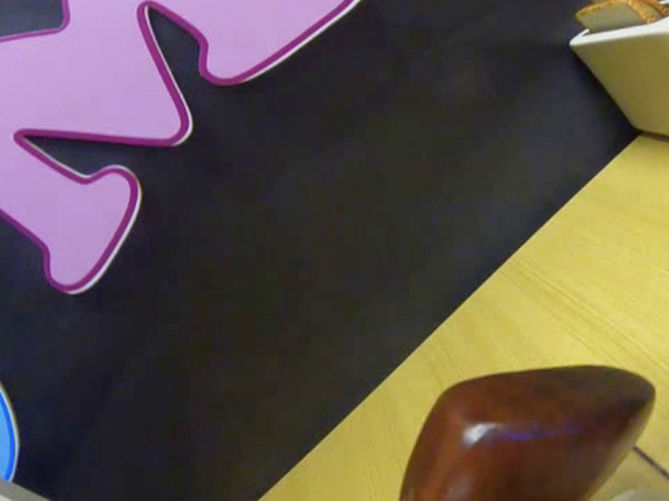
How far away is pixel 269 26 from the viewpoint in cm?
29.6

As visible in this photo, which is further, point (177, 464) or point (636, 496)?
point (177, 464)

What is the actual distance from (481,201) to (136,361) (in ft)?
1.23

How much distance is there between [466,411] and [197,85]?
32.3 centimetres

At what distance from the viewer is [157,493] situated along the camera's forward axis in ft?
1.46

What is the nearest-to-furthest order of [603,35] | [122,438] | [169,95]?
[169,95] → [603,35] → [122,438]

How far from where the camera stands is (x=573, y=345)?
0.31 meters

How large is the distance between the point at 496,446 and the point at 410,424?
391mm

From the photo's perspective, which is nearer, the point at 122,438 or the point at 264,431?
the point at 122,438

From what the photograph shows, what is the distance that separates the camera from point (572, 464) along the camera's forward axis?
5.0cm

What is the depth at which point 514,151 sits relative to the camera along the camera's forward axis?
40.9cm

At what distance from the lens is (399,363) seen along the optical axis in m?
0.47

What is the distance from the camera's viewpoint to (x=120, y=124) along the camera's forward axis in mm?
292

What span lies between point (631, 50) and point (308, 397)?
526 mm

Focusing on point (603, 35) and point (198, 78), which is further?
point (603, 35)

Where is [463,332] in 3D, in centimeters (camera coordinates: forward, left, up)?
(44.4, -13.6, -9.8)

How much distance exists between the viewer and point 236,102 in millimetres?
321

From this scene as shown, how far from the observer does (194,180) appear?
335mm

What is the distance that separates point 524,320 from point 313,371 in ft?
0.73

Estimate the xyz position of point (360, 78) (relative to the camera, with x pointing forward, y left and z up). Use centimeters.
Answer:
(34.5, -1.4, 16.4)

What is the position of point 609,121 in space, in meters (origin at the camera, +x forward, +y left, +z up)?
(0.425, -0.301, 0.189)

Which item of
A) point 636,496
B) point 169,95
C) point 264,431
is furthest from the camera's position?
point 264,431

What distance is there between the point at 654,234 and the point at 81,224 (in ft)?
1.58
